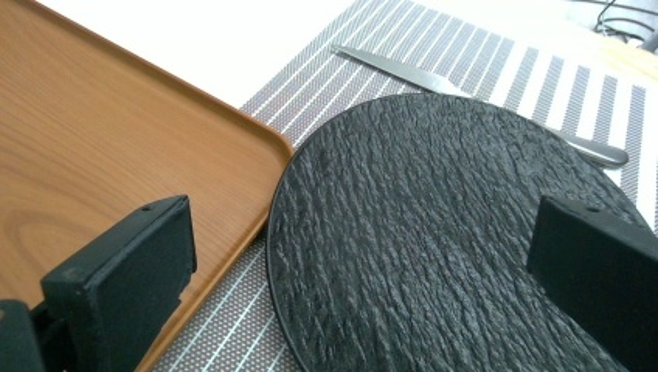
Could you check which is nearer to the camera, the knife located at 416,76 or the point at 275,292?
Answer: The closer one is the point at 275,292.
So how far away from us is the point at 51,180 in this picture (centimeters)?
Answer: It's about 19.3 centimeters away.
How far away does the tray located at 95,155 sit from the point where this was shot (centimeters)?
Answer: That's 20.5 centimeters.
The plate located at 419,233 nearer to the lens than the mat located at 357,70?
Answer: yes
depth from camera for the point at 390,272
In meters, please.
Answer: Estimated at 0.172 meters.
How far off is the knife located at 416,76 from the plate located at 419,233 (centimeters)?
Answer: Best guess: 14.1 centimeters.
